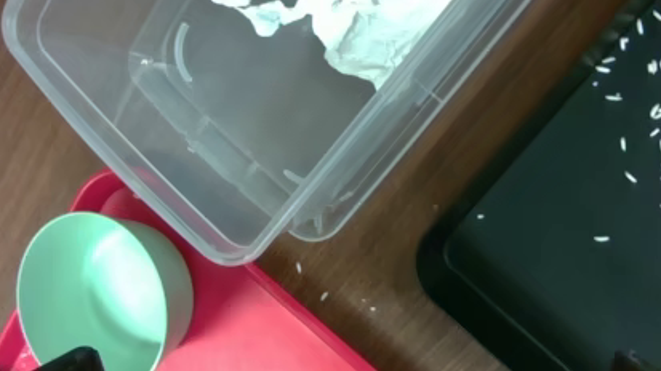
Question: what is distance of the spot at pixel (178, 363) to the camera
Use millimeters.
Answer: The spot at pixel (178, 363) sits about 365 mm away.

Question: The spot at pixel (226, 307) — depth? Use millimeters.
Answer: Around 348 mm.

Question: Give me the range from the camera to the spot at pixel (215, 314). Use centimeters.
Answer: Looks like 35.1 cm.

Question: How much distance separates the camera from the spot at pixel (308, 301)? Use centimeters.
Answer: It's roughly 32.8 cm from the lens.

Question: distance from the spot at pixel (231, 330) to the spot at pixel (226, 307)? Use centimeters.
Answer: It's about 1.5 cm.

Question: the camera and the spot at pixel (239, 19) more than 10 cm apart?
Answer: Yes.

